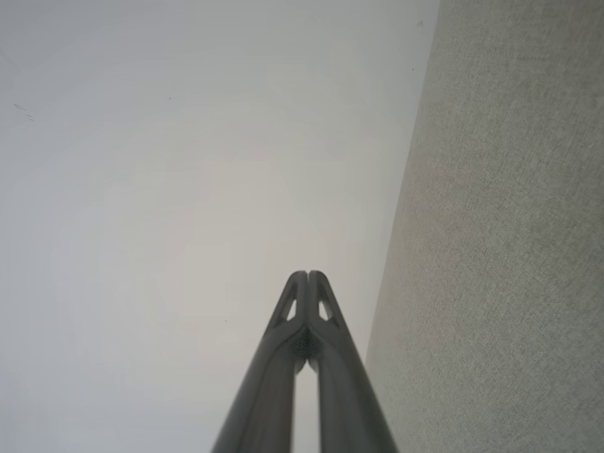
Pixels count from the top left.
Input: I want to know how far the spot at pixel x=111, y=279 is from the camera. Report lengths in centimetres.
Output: Approximately 60 centimetres
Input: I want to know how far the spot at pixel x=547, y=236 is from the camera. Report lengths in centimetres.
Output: Approximately 16 centimetres
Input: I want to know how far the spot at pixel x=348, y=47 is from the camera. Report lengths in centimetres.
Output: Approximately 47 centimetres
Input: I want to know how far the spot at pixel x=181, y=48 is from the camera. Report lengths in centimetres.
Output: Approximately 45 centimetres
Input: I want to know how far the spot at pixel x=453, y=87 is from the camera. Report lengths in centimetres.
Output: Approximately 26 centimetres
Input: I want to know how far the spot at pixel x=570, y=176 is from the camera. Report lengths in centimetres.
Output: Approximately 14 centimetres
